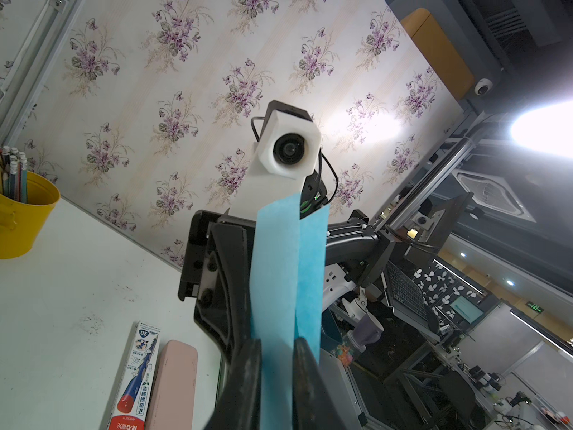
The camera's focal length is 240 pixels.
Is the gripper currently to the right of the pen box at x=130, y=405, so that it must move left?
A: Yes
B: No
A
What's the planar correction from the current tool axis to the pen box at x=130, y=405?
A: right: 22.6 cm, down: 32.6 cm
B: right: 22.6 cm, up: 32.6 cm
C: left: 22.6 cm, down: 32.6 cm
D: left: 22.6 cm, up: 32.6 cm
C
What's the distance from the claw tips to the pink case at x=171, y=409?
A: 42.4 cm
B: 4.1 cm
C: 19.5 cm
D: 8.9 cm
A
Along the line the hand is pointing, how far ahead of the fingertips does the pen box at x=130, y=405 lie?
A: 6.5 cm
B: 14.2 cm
B
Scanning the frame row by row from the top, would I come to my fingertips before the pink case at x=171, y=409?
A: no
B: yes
B
